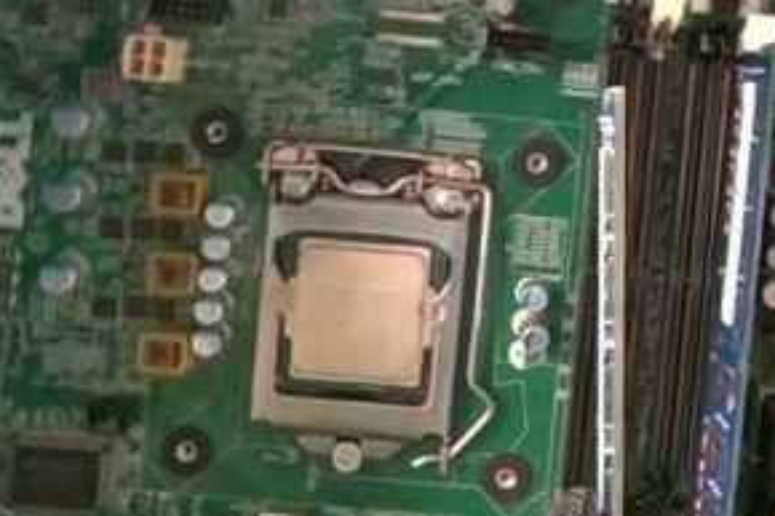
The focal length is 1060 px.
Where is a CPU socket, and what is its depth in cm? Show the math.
Position in the image: (375, 233)
Opposite edges: (355, 440), (380, 150)
Apparent size = √((380 − 355)² + (440 − 150)²) = 291 px
Physical size ≈ 6.8 cm
Distance = focal length × physical size / apparent size = 1060 × 6.8 / 291 = 24.8 cm
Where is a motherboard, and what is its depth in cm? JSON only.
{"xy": [225, 193], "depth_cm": 24.7}
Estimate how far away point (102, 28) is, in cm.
24.7
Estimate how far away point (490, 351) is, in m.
0.252
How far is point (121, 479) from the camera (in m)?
0.247
